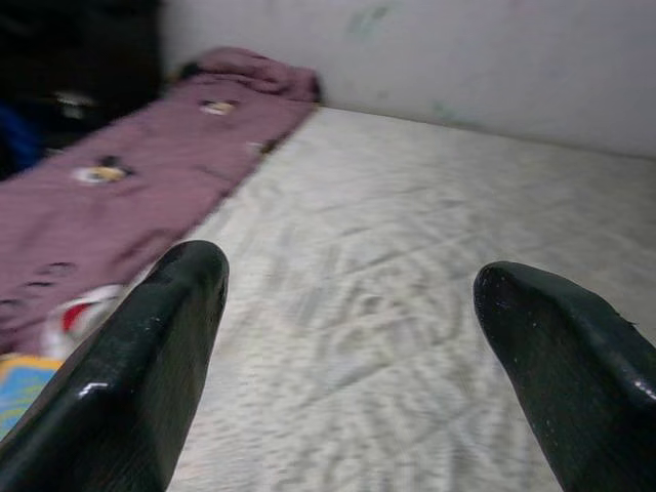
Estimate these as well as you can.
Q1. What is the distance between the camera and the spot at <17, 297> (centimeters)? No need to be exact.
A1. 56

Q2. What's the distance to the spot at <497, 330> from the camera position (centimeters)? No need to be exact.
A2. 9

Q3. Please report the distance between the lens and the spot at <282, 327>. (in centimeters) No need to be exact.
A3. 59

Q4. How much deeper does the spot at <320, 285> sit in the image than the spot at <229, 358> (centimeters)? No need to be exact.
A4. 13

Q5. Guess how far the spot at <419, 350> is from the lens. (in centimeters) No need to be exact.
A5. 58

